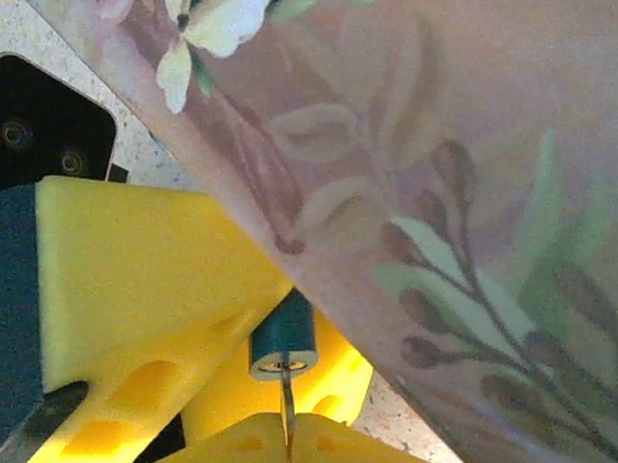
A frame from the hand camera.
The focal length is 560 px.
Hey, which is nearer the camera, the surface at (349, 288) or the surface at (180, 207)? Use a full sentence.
For the surface at (349, 288) versus the surface at (180, 207), closer to the camera is the surface at (349, 288).
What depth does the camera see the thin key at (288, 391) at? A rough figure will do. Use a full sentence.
The thin key at (288, 391) is at a depth of 91 mm.
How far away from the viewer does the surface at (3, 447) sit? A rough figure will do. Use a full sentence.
Looking through the camera, the surface at (3, 447) is about 69 mm away.
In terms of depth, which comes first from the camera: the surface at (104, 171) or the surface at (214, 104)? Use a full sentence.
Checking the surface at (104, 171) against the surface at (214, 104), the one with less depth is the surface at (214, 104).
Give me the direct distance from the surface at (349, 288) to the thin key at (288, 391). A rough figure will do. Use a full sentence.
The distance of the surface at (349, 288) from the thin key at (288, 391) is about 37 mm.
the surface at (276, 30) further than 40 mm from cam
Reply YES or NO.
YES
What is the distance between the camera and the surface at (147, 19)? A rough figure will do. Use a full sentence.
From where the picture was taken, the surface at (147, 19) is about 75 mm away.
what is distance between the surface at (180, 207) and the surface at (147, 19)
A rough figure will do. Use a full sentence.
The vector from the surface at (180, 207) to the surface at (147, 19) has a length of 27 mm.
